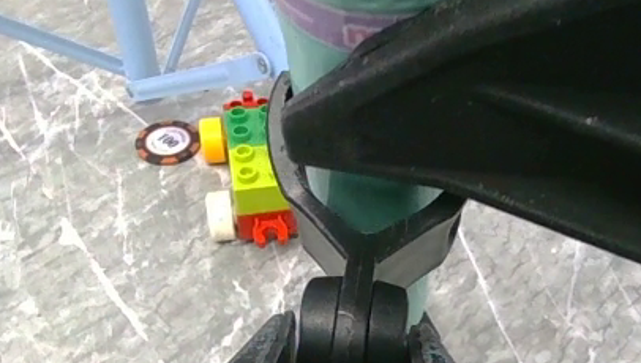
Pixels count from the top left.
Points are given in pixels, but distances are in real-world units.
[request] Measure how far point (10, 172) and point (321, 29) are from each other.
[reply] Roughly 37.0 cm in a straight line.
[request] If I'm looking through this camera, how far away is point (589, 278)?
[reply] About 36.2 cm from the camera.
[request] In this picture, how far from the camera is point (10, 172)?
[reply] Roughly 42.4 cm from the viewpoint.
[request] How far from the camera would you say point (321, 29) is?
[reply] It's roughly 10.3 cm from the lens.
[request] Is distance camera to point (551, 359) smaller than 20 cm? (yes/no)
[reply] No
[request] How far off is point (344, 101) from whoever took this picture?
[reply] Point (344, 101) sits about 10.2 cm away.
